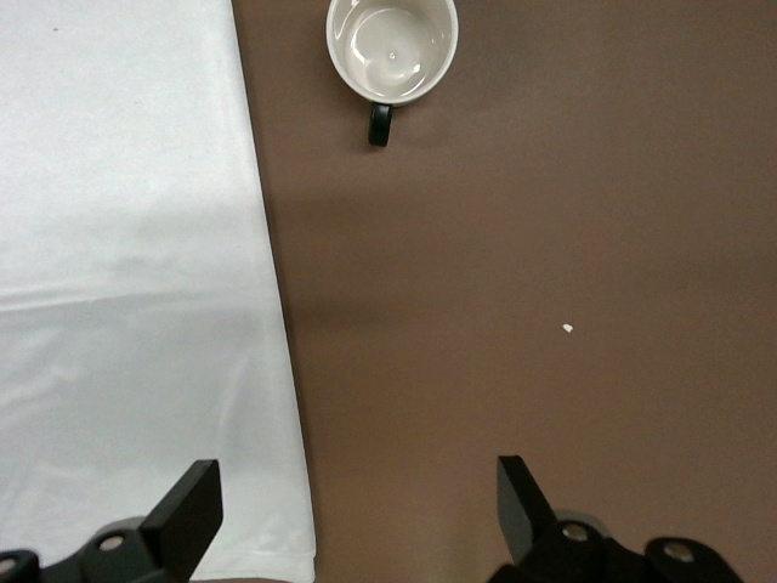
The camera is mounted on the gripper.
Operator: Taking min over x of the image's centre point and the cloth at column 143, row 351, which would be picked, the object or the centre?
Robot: the object
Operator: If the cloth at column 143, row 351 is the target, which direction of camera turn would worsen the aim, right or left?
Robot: right
